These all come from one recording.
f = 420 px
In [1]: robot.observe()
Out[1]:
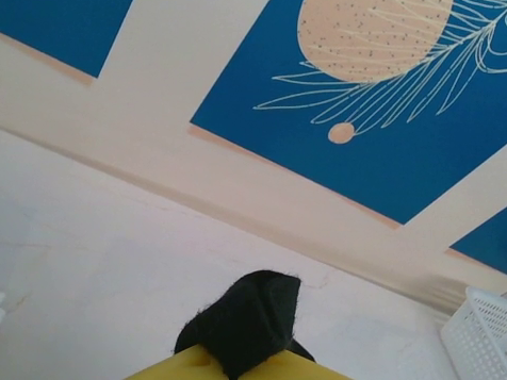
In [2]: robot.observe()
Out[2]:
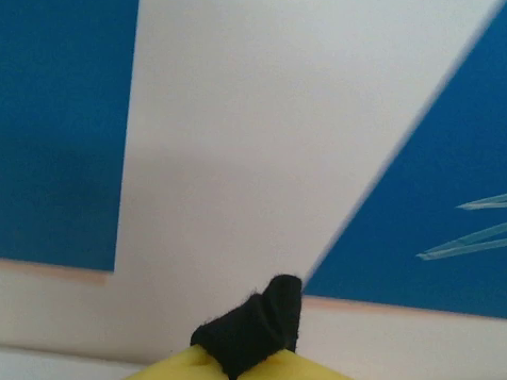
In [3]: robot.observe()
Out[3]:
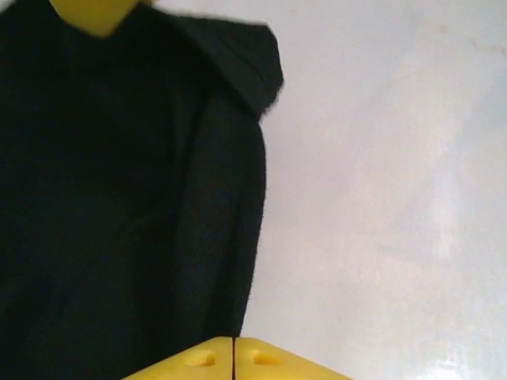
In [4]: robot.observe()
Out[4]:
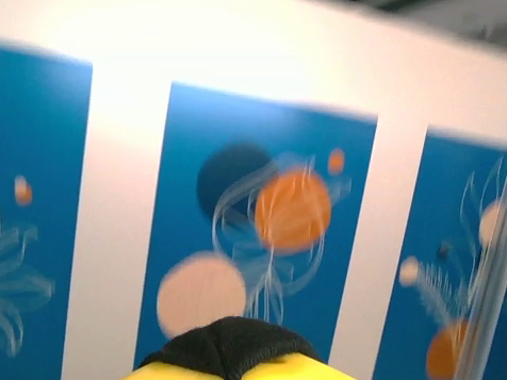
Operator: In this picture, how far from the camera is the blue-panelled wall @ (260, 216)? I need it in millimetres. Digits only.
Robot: 789
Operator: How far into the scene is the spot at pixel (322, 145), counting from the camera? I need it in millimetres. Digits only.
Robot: 811
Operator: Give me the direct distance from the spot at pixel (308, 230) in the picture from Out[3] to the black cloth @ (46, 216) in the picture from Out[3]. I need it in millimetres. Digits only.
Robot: 116
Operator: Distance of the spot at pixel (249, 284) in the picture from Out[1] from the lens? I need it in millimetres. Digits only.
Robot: 84
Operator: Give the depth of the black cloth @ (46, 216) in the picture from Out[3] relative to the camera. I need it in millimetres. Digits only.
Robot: 173
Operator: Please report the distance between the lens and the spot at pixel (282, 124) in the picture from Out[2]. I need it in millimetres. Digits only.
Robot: 184
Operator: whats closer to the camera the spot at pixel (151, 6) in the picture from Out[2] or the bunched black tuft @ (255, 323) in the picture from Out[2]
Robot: bunched black tuft @ (255, 323) in the picture from Out[2]
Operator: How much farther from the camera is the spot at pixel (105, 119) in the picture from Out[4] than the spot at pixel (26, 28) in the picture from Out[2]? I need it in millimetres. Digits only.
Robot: 518
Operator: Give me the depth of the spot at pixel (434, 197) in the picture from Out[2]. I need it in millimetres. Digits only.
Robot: 222
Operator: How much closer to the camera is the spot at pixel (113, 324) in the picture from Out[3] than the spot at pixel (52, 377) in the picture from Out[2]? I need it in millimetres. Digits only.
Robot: 172
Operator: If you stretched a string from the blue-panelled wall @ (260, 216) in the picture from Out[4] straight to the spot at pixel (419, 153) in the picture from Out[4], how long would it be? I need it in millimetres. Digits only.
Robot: 370
